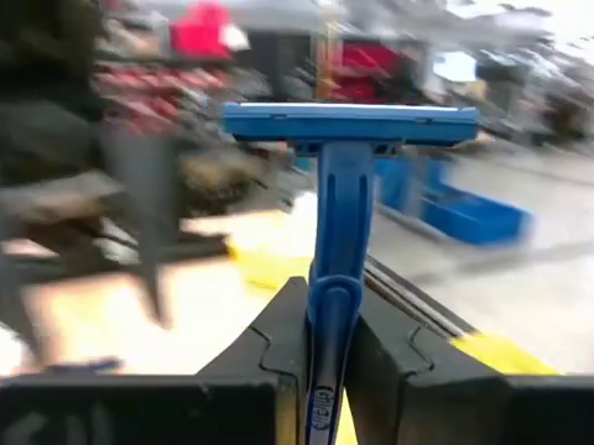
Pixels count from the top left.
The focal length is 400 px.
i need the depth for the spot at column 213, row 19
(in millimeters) 2046
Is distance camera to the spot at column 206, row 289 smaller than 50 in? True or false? true
